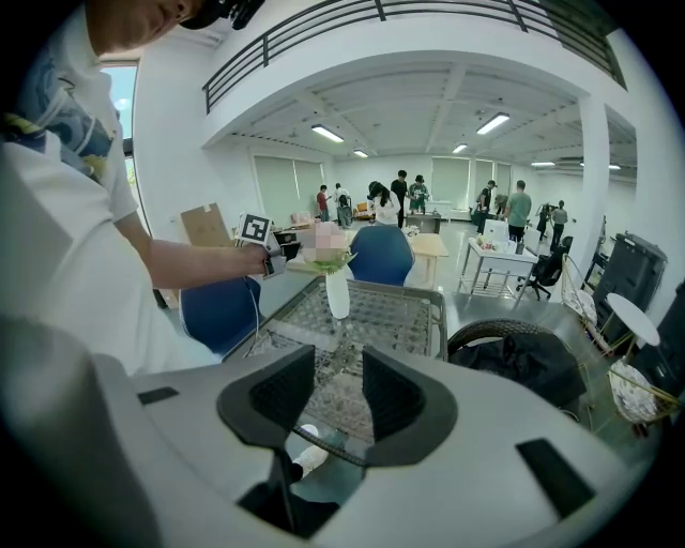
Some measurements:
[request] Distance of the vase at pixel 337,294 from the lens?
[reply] Estimated at 19.8 inches.
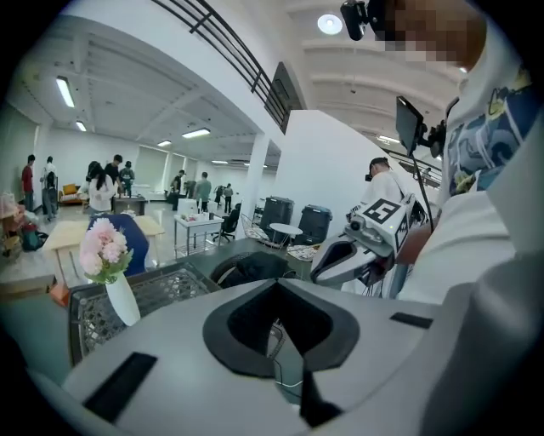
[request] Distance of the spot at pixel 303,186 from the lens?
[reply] Estimated at 116.1 inches.
